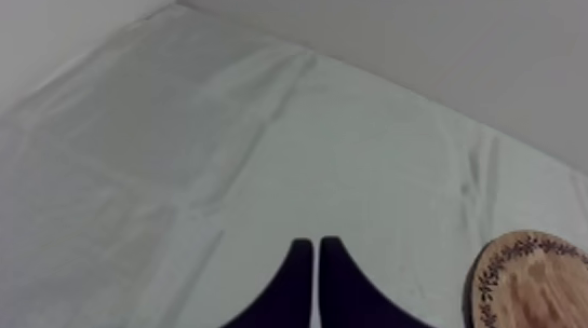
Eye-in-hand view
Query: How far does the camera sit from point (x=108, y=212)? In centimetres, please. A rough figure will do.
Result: 33 centimetres
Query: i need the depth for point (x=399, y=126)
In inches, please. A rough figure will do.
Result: 21 inches
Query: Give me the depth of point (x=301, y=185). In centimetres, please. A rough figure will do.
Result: 40 centimetres
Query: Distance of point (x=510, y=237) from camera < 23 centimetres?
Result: nope
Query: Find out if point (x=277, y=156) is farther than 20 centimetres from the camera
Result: yep
